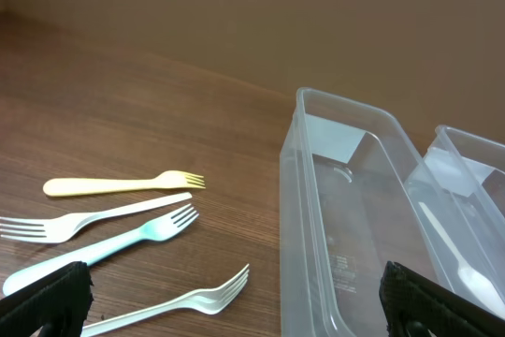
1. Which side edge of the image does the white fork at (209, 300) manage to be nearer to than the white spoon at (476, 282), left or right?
Left.
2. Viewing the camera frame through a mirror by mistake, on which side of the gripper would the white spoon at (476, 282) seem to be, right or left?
Left.
